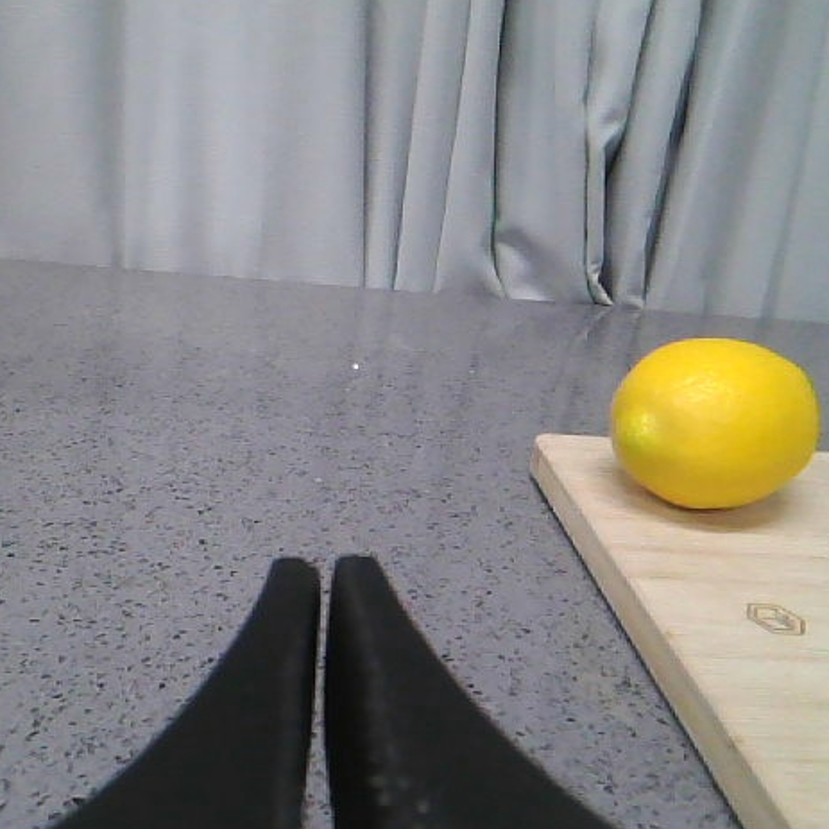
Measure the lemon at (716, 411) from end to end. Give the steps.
Physical span ≈ 6.4 cm
Opposite edges: (716, 339), (716, 509)
Apparent span = 509 - 339 = 170 px
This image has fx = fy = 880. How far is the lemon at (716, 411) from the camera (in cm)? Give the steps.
Depth = focal length · physical span / apparent span = 880 · 6.4 / 170 = 33.1 cm
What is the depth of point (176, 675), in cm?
25.6
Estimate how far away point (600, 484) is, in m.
0.358
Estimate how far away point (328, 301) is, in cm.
66.9
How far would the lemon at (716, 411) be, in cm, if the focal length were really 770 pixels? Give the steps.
Depth = focal length · physical span / apparent span = 770 · 6.4 / 170 = 29.0 cm
